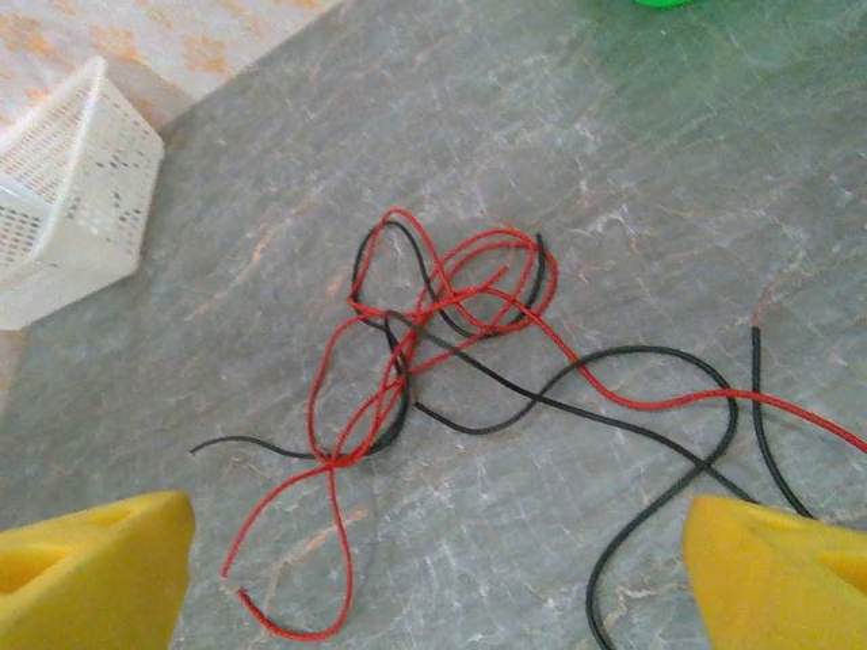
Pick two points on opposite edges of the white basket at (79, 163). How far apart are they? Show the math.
Real span ≈ 26.0 cm
Edges: (81, 68), (81, 297)
Span in the image = 297 - 68 = 229 px
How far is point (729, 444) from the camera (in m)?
0.232
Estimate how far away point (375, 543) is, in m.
0.310
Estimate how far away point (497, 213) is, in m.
0.344
